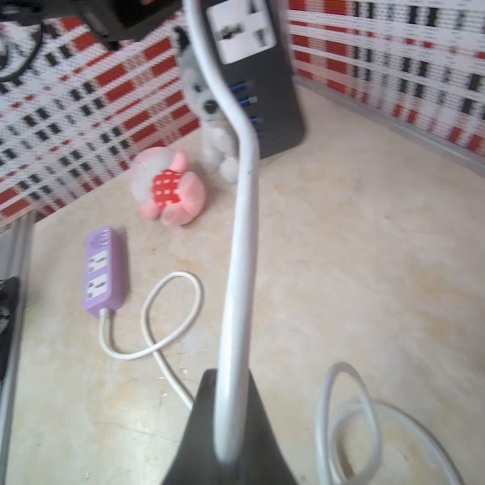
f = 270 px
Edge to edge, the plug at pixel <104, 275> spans 63 mm.
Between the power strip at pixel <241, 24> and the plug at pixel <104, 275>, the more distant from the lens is the plug.
